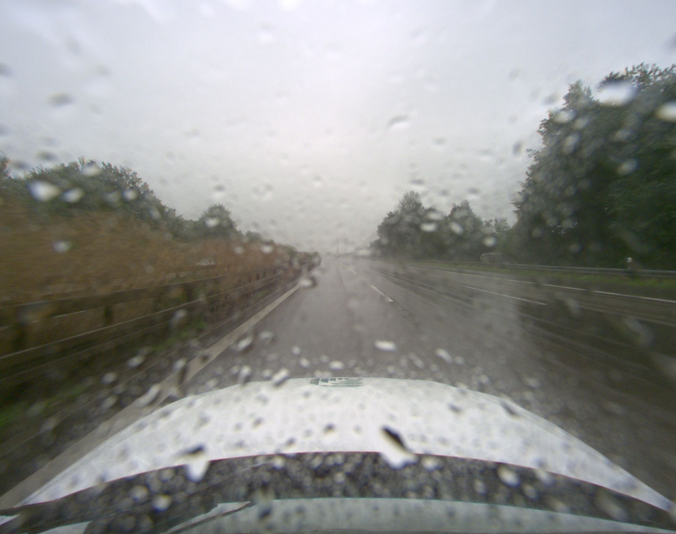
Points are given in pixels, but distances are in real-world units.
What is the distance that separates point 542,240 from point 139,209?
71.7 m

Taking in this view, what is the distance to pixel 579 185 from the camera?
28.1 m

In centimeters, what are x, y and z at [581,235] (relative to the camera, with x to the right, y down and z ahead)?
(2225, -287, 3014)

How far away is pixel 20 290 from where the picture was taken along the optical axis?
140 inches

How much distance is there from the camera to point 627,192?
20957 mm

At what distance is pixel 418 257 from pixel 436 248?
7040mm

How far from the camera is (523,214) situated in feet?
111

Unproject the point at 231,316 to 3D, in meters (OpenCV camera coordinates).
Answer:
(-2.54, 1.15, 7.68)

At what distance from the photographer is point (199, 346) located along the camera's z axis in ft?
18.5

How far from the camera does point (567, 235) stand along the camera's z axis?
107 feet

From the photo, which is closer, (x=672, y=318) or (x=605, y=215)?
(x=672, y=318)

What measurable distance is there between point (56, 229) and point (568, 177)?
31.1 meters

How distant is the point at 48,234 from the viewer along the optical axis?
402cm

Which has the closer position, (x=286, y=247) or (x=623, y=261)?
(x=286, y=247)

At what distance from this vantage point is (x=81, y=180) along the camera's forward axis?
39.1m

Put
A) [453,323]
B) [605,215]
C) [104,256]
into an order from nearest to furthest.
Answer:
1. [104,256]
2. [453,323]
3. [605,215]

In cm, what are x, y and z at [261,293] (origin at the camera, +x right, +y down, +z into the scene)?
(-271, 91, 1136)

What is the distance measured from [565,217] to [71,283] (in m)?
31.2

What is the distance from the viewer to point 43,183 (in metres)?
36.7

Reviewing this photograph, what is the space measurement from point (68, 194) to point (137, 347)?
1832 inches

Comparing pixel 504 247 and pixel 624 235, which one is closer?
pixel 624 235

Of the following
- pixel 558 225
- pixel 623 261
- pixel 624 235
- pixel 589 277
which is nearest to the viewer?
pixel 589 277

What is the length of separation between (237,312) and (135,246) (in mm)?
3599
